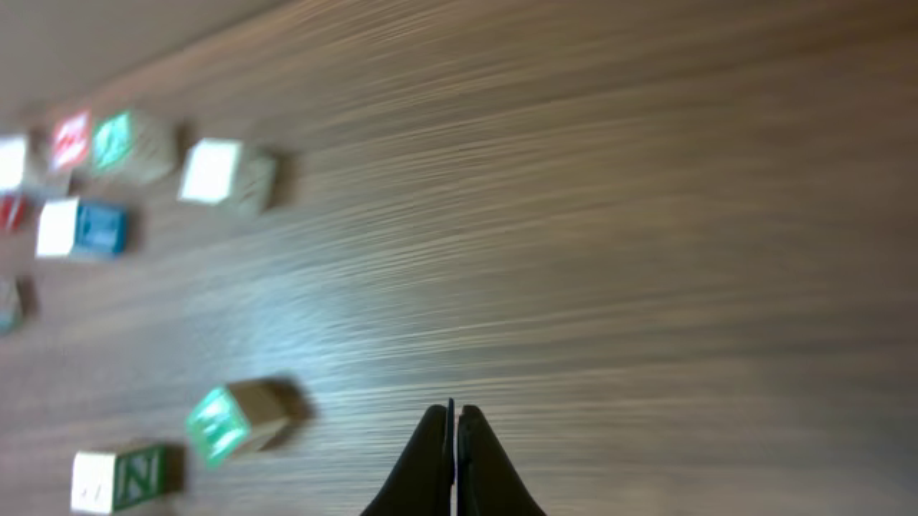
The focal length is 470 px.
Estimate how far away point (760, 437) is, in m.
0.179
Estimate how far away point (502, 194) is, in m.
0.223
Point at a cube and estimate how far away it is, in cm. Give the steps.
Pixel: (237, 420)
Edge pixels: (223, 387), (248, 450)
Apparent span = sqrt((248 - 223)^2 + (450 - 387)^2) = 68 px
Actual span: about 3.3 cm
Distance from the camera = focal length * actual span / apparent span = 470 * 3.3 / 68 = 22.8 cm
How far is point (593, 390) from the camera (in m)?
0.200
